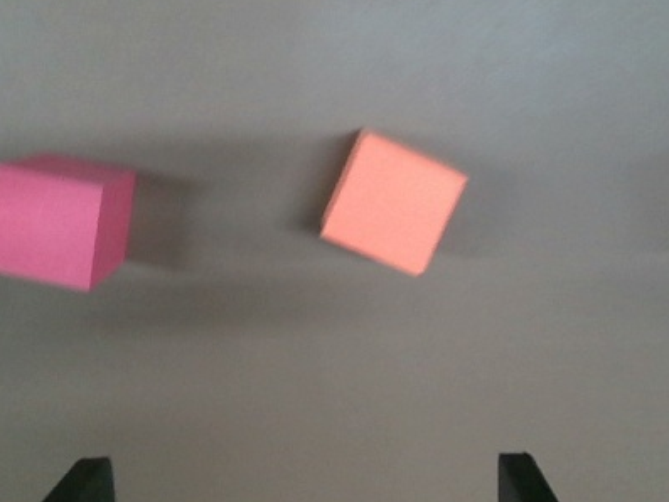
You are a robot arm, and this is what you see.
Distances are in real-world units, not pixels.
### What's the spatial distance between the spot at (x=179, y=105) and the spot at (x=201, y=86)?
~1.8 cm

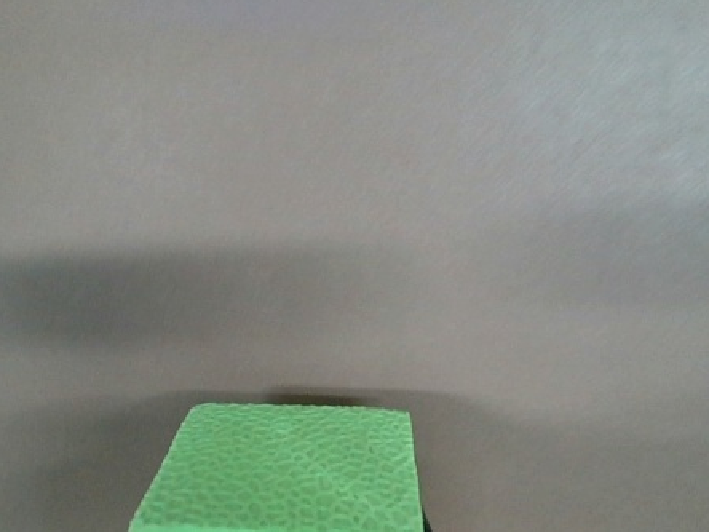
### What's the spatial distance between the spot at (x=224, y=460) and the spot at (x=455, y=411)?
~8.5 cm

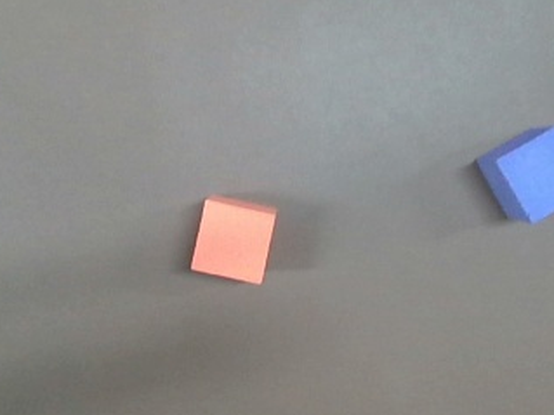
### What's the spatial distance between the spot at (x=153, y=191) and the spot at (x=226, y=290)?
~11.1 cm

